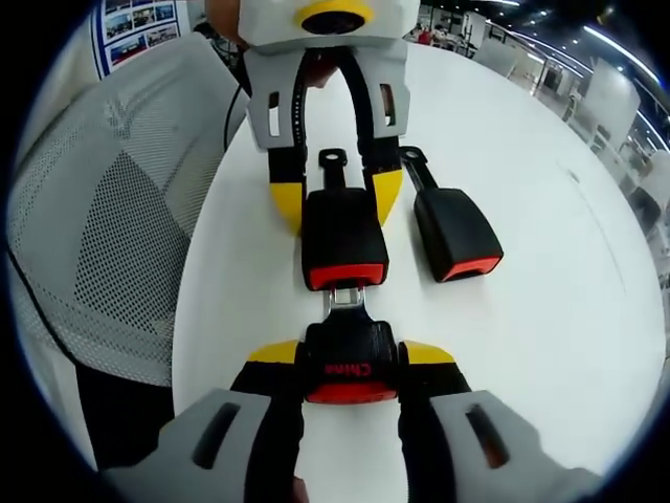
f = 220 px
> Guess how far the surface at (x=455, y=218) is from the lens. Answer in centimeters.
I'd estimate 14.5 centimeters.
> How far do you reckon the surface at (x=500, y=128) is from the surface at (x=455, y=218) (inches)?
Roughly 12.8 inches in a straight line.
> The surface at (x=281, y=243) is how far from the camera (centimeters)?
Approximately 16.6 centimeters.
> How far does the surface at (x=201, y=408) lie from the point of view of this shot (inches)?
Somewhere near 1.8 inches.
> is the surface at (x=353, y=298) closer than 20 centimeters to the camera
Yes
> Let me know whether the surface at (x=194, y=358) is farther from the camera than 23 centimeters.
No
